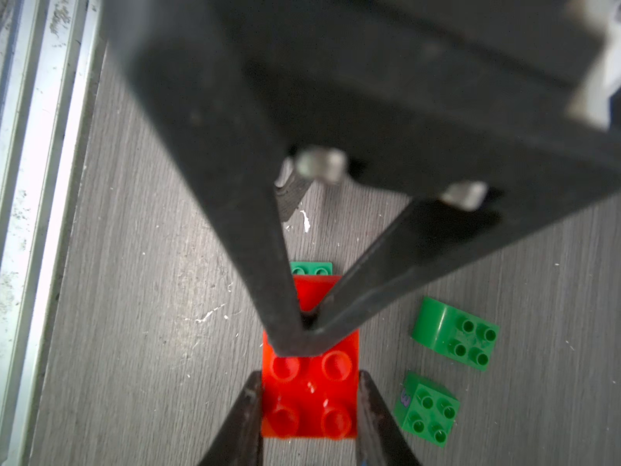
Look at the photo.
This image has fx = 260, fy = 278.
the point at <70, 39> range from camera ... 21.5 cm
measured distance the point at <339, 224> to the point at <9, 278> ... 25.7 cm
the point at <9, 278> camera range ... 20.4 cm
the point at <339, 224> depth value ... 20.2 cm
